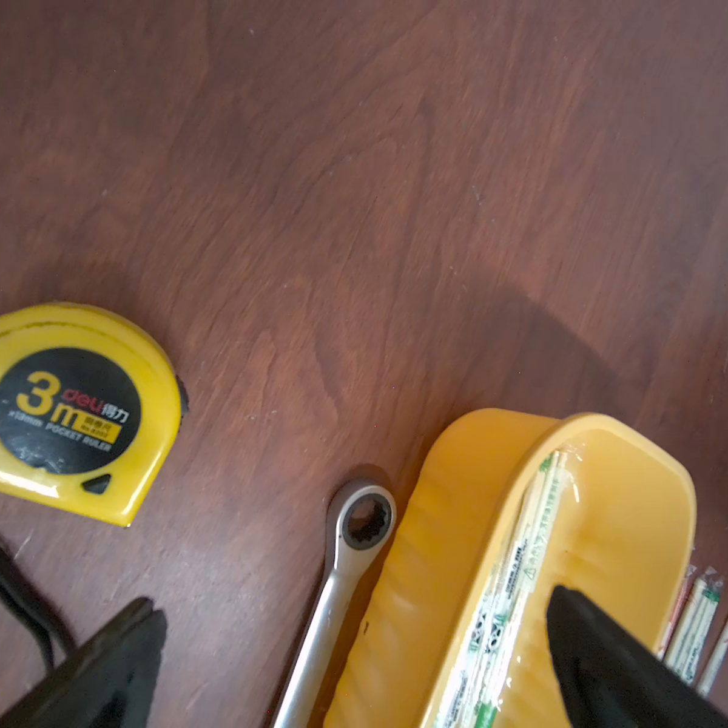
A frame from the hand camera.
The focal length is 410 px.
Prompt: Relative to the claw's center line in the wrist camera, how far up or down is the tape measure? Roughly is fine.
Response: up 0.03 metres

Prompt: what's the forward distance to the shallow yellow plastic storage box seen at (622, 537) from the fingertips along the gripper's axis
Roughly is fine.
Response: 0.10 metres

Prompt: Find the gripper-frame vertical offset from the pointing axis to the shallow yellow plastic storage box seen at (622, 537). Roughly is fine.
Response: down 0.10 metres

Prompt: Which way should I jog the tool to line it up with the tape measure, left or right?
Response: left

